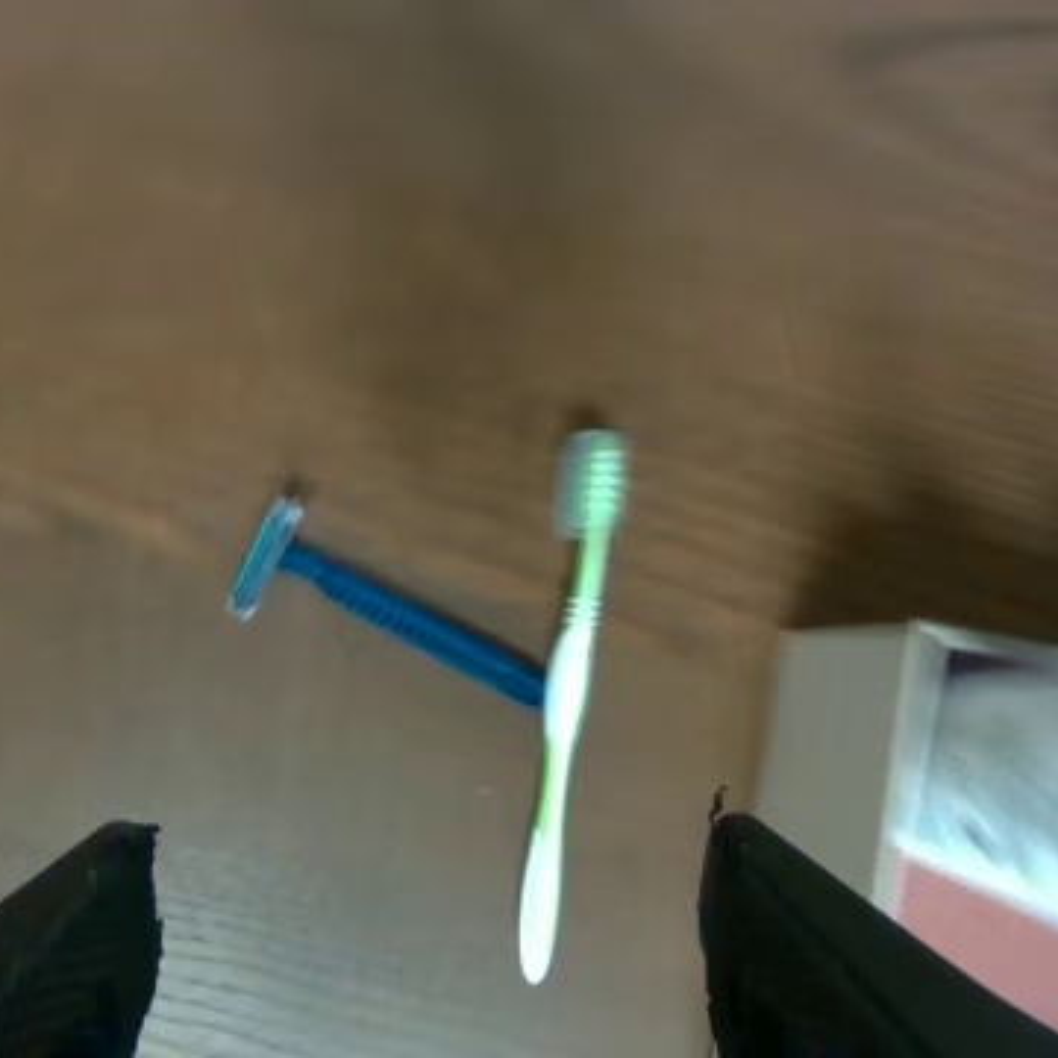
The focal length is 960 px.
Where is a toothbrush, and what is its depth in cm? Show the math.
Pixel: (589, 504)
Endpoints: (529, 982), (597, 431)
Span in the image = sqrt((597 - 529)^2 + (982 - 431)^2) = 555 px
Physical span: about 19.7 cm
Depth = focal length * physical span / span in the image = 960 * 19.7 / 555 = 34.1 cm
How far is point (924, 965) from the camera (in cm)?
6.2
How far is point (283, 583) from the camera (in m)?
0.343
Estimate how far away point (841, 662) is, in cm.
30.5
